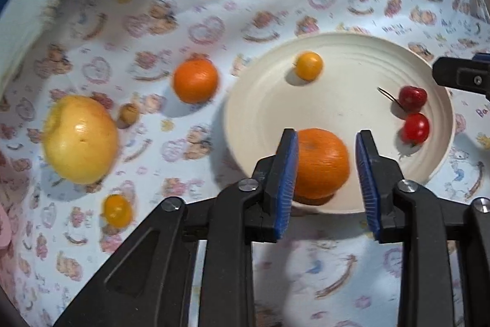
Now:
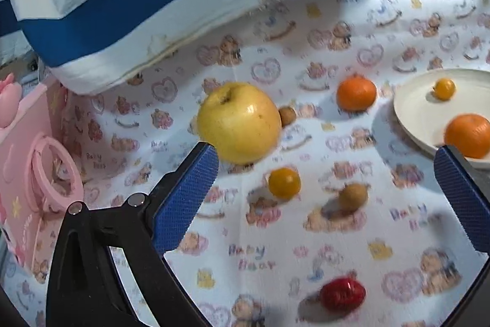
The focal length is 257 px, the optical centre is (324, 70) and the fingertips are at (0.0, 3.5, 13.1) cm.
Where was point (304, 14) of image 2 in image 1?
[113, 0]
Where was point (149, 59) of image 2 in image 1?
out of view
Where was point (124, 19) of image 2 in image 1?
out of view
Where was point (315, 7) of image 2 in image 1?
out of view
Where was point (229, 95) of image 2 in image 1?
[57, 121]
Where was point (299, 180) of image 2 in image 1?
[134, 203]
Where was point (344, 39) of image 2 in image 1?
[166, 19]
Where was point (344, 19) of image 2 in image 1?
out of view
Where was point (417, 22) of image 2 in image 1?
out of view
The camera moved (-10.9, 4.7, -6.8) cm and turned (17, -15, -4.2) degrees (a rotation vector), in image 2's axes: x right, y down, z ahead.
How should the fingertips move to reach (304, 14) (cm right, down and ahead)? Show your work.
Same point in image 1: (113, 0)
Lens distortion: too large to triangulate
Estimated depth ≈ 28.4 cm
Right of the camera = (x - centre x) × depth / focal length = (304 - 324) × 28.4 / 257 = -2.2 cm
Down from the camera = (y - centre y) × depth / focal length = (14 - 70) × 28.4 / 257 = -6.2 cm
From the fingertips = (right, down, depth) - fingertips = (-2.2, -6.2, 28.4) - (0.0, 3.5, 13.1) = (-2.2, -9.7, 15.3) cm
Would closing now pinch that exact spot? no
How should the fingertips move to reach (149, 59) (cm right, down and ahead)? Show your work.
Same point in image 1: out of view, so can't triangulate
Estimated depth ≈ 21.0 cm
Right of the camera ≈ -17.2 cm
Down from the camera ≈ -1.0 cm
From the fingertips = (right, down, depth) - fingertips = (-17.2, -1.0, 21.0) - (0.0, 3.5, 13.1) = (-17.2, -4.5, 7.9) cm
Would closing now pinch that exact spot? no
